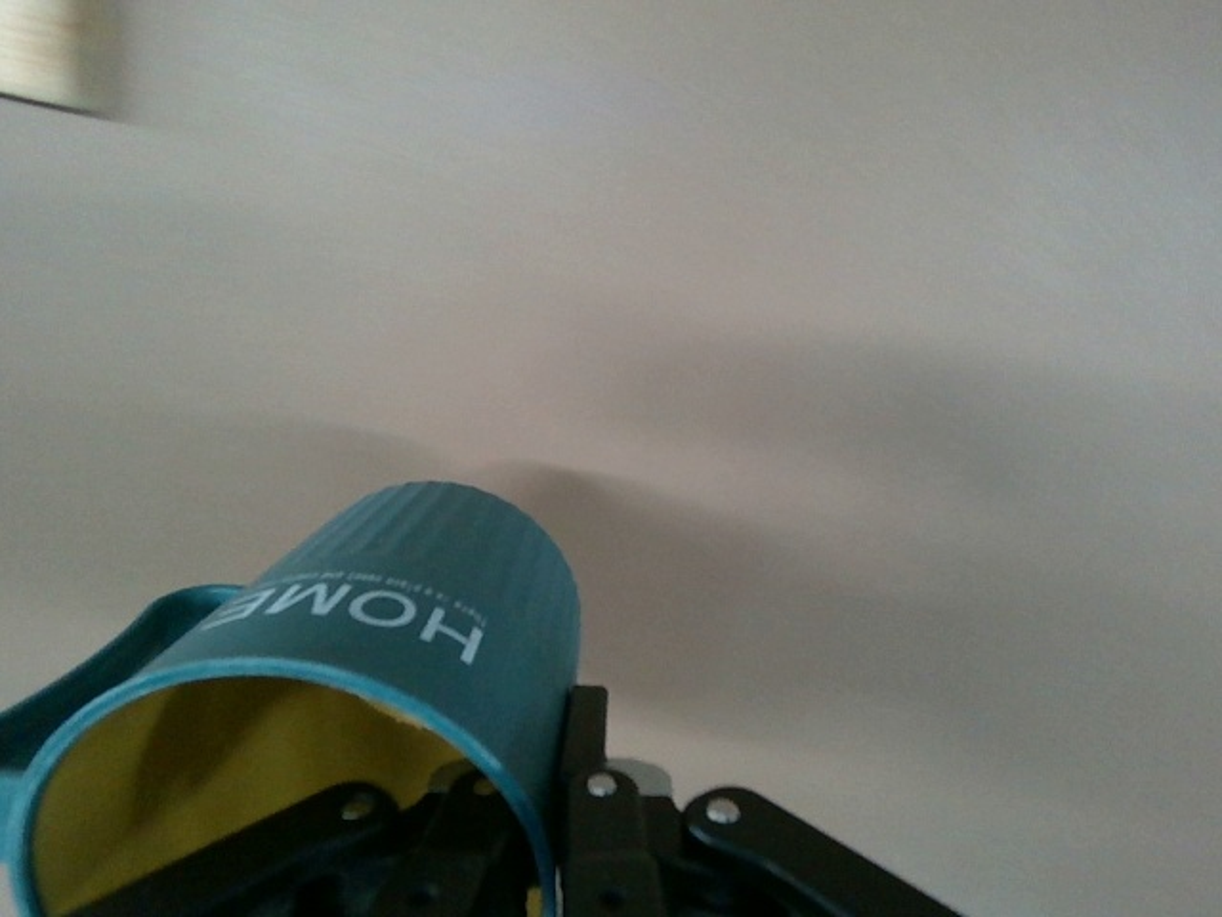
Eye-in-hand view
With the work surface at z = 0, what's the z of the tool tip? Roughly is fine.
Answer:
about 10 cm
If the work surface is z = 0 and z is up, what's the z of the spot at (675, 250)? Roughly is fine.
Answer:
about 0 cm
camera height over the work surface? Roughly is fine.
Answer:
about 24 cm
